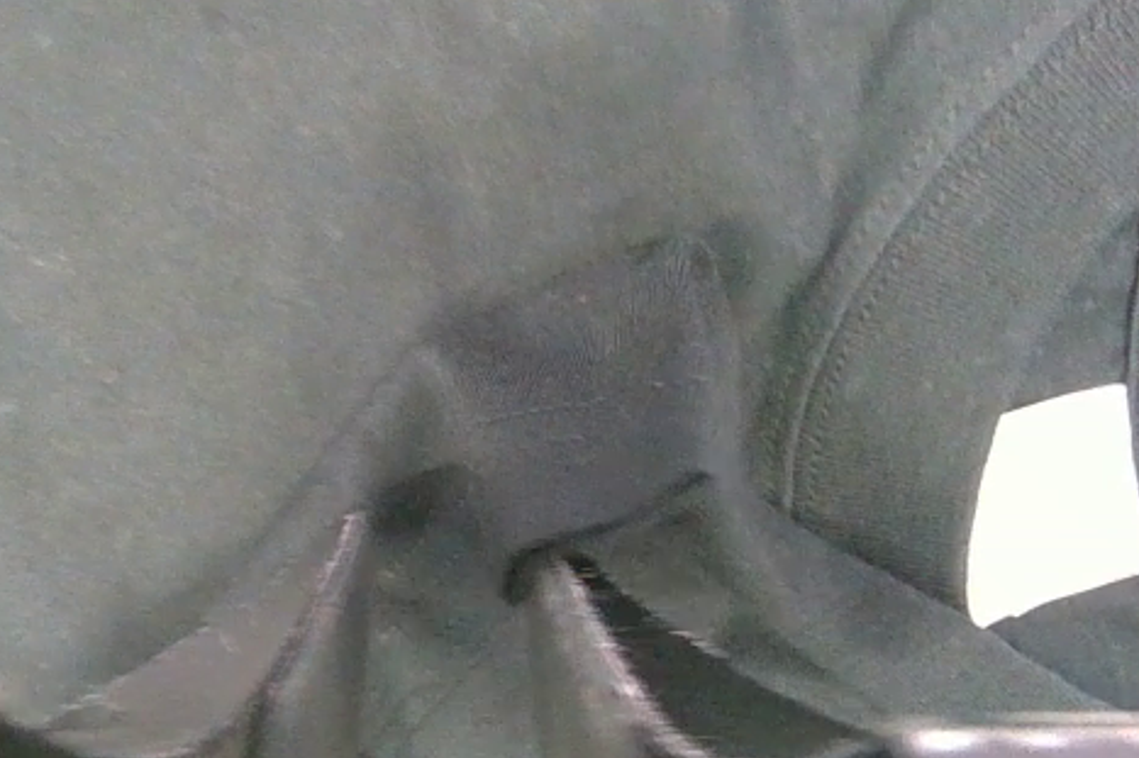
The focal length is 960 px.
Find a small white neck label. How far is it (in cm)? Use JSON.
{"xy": [1059, 527], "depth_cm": 15.0}
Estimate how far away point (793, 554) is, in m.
0.16
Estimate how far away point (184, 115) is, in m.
0.15
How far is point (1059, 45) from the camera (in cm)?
13.3
